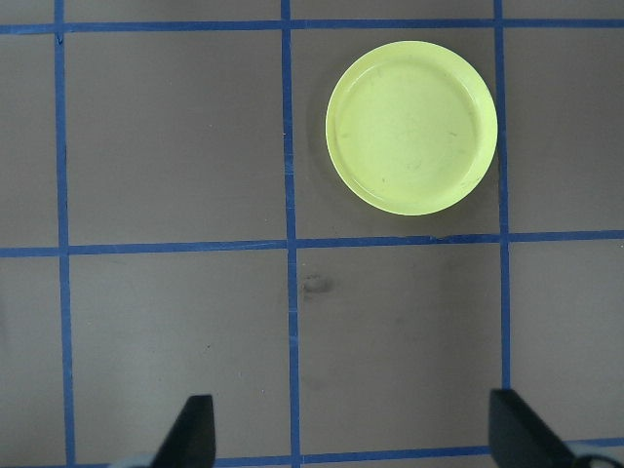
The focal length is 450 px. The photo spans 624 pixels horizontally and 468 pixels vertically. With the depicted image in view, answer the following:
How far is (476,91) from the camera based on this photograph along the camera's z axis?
49.0 cm

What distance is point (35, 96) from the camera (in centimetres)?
48.0

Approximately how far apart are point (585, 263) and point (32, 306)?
24.21 inches

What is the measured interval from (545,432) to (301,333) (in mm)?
393

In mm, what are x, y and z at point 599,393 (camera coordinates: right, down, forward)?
(326, 184, 516)

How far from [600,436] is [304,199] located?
43.7 cm

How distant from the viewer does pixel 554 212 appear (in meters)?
0.508

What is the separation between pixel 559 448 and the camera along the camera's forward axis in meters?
0.111

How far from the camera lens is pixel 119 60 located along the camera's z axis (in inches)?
19.01

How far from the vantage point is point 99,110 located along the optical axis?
0.483m

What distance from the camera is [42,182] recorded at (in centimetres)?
48.3

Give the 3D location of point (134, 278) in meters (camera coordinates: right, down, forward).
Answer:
(-0.197, 0.049, 0.490)

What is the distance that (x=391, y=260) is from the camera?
50.1 cm

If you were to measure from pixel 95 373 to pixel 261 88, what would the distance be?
1.183ft

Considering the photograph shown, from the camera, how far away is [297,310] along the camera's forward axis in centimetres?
49.8

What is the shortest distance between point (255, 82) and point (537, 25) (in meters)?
0.321

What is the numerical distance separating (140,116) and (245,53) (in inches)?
5.19

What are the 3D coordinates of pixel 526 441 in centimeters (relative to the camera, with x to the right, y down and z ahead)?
(5.6, 5.5, 11.9)
